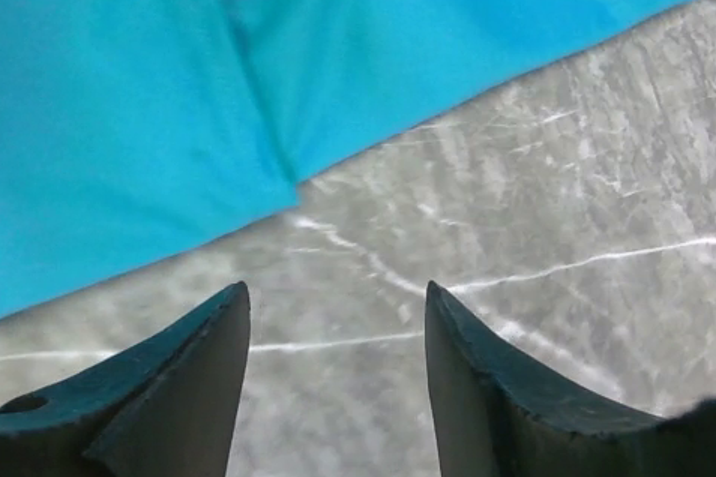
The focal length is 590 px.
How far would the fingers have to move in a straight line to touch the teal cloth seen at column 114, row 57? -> 13.5 centimeters
